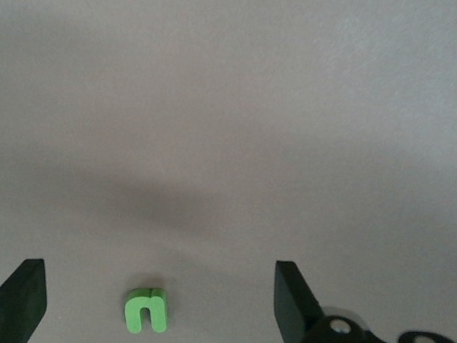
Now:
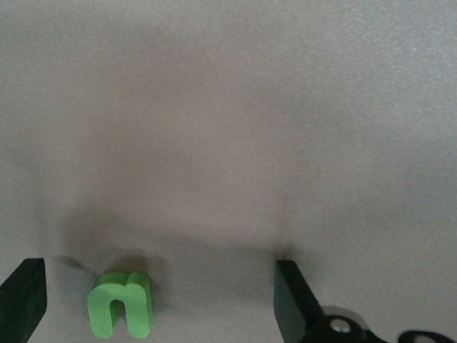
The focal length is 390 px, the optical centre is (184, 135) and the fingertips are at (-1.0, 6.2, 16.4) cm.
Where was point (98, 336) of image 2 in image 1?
[131, 332]
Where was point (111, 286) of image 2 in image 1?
[141, 298]
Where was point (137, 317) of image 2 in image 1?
[158, 318]
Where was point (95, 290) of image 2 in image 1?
[130, 301]
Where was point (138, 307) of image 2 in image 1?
[159, 311]
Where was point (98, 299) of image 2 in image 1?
[132, 307]
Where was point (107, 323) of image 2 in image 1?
[138, 323]
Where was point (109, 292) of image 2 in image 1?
[139, 302]
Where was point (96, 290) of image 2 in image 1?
[131, 301]
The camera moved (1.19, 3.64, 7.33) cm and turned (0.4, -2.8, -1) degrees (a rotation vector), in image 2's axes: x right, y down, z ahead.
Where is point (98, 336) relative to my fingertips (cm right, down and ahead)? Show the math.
Same point in image 1: (131, 332)
Lens distortion: small
With the camera's turn undone = (131, 332) rotated by (-0.4, 2.8, 1) degrees = (147, 334)
Shift in x = 147 − 98 = 49 px
Pixels from centre = 147 − 184 = -37 px
Depth = (focal length × move right − pixels from centre × move ahead) ÷ shift = (390 × 1.19 − (-37) × 7.33) ÷ 49 = (464.1 − (-271.21)) ÷ 49 = 735.31 ÷ 49 = 15.0 cm
Right of the camera = (x − centre x) × depth ÷ focal length = (98 − 184) × 15.0 ÷ 390 = -3.3 cm
Down from the camera = (y − centre y) × depth ÷ focal length = (336 − 135) × 15.0 ÷ 390 = 7.7 cm
Offset = (right, down, depth) − fingertips = (-3.3, 7.7, 15.0) − (-1.0, 6.2, 16.4) = (-2.3, 1.5, -1.4) cm
Would the fingertips close on that exact spot? maybe
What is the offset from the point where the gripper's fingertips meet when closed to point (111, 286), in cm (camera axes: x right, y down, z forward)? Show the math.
Same point in image 1: (141, 298)
Lens distortion: small
With the camera's turn undone = (141, 298) rotated by (-0.4, 2.8, 1) degrees = (157, 300)
Shift in x = 157 − 111 = 46 px
Pixels from centre = 157 − 184 = -27 px
Depth = (focal length × move right − pixels from centre × move ahead) ÷ shift = (390 × 1.19 − (-27) × 7.33) ÷ 46 = (464.1 − (-197.91)) ÷ 46 = 662.01 ÷ 46 = 14.4 cm
Right of the camera = (x − centre x) × depth ÷ focal length = (111 − 184) × 14.4 ÷ 390 = -2.7 cm
Down from the camera = (y − centre y) × depth ÷ focal length = (286 − 135) × 14.4 ÷ 390 = 5.6 cm
Offset = (right, down, depth) − fingertips = (-2.7, 5.6, 14.4) − (-1.0, 6.2, 16.4) = (-1.7, -0.6, -2.0) cm
Would the fingertips close on that exact spot? yes
